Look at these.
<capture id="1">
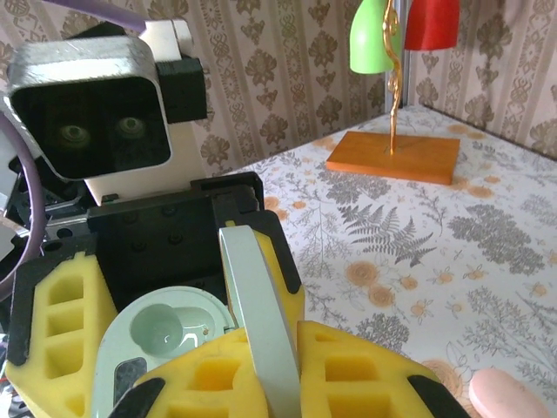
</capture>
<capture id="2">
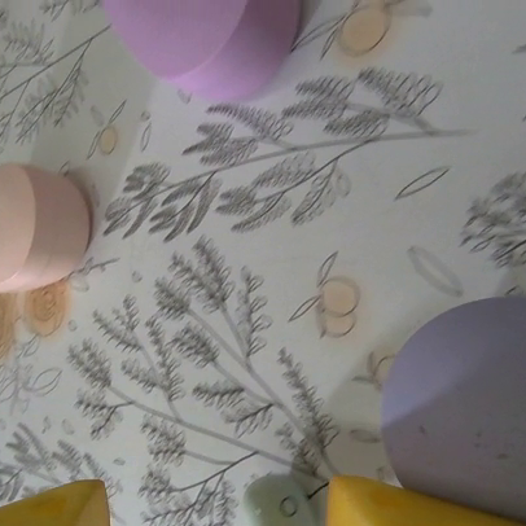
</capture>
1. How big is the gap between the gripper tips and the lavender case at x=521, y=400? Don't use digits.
two inches
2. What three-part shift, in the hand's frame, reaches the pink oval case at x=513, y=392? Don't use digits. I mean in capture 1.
eight inches right, seven inches down, five inches forward
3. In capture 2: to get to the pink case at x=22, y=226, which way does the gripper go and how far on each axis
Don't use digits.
two inches left, one inch up, three inches forward
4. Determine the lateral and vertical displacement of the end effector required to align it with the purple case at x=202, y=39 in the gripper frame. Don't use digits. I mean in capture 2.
zero inches left, three inches up
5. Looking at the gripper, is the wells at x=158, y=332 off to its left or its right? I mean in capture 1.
left
